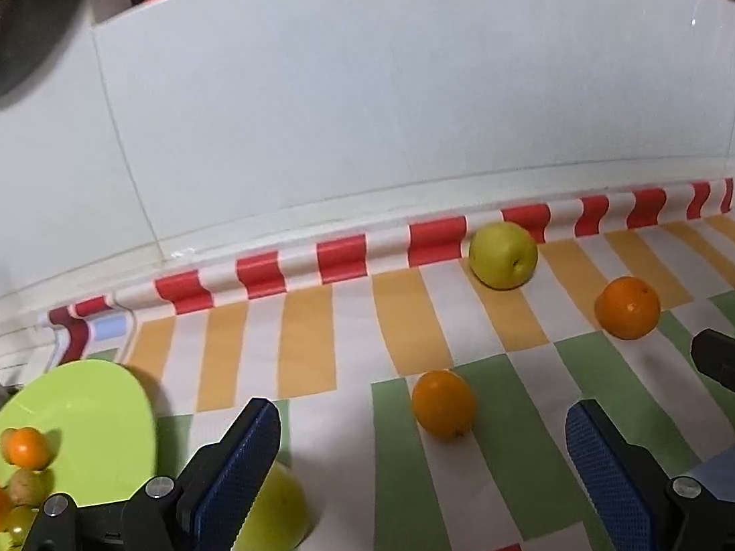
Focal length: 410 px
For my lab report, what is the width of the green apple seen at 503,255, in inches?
Roughly 2.0 inches.
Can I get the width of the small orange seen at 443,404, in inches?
Roughly 1.2 inches.
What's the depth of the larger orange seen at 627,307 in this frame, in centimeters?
Roughly 23.6 centimeters.
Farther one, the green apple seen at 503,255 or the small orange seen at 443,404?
The green apple.
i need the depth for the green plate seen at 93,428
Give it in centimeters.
Roughly 20.6 centimeters.
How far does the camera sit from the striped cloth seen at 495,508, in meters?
Roughly 0.174 meters.
